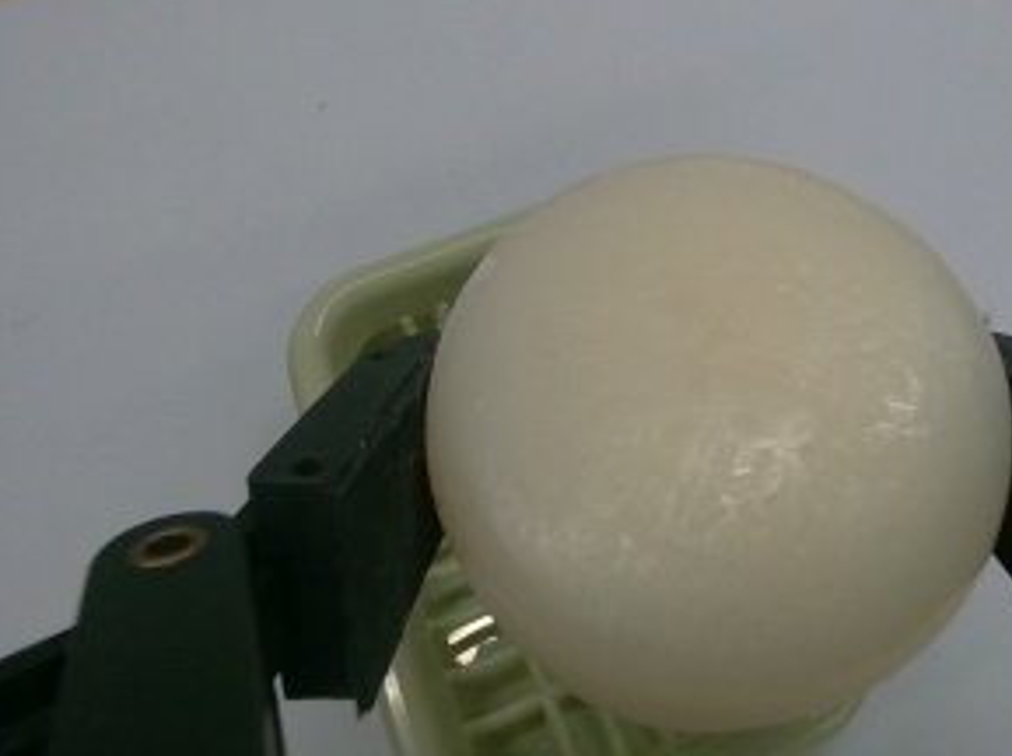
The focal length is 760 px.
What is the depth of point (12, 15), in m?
0.250
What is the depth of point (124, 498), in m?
0.176
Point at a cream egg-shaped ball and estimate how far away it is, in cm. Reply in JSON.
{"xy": [719, 397], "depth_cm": 7.2}
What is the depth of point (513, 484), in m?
0.072
